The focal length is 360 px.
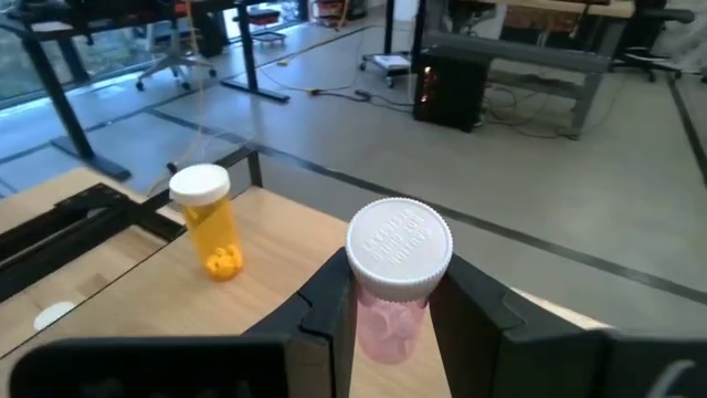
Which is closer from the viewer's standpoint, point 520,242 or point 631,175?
point 520,242

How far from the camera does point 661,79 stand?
11.946 ft

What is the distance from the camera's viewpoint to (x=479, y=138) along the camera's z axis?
2457 millimetres

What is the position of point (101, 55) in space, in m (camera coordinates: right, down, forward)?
(-2.163, -1.189, 2.942)

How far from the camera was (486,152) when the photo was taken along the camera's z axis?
7.566 feet

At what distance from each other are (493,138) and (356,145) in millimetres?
955

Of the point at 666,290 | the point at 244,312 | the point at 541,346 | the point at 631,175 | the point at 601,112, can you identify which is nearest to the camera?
the point at 541,346

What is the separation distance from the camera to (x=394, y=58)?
3336 mm

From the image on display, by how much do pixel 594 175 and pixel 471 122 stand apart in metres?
0.832

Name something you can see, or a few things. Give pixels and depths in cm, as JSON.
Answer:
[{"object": "pink bottle", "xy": [393, 304], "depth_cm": 8.9}, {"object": "orange bottle", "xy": [212, 234], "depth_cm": 18.2}, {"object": "white cap", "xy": [400, 245], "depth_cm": 8.6}]

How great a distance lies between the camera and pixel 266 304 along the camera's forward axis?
0.612 feet

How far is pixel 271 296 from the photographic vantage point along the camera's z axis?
0.625 ft

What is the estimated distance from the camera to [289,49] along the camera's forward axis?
3933 mm

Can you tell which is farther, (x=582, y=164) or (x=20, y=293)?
(x=582, y=164)

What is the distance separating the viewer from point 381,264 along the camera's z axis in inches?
3.27

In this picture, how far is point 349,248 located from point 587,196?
2.263 m

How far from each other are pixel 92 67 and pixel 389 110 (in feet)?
8.177

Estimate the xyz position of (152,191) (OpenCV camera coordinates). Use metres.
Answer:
(-1.100, -0.037, 1.880)
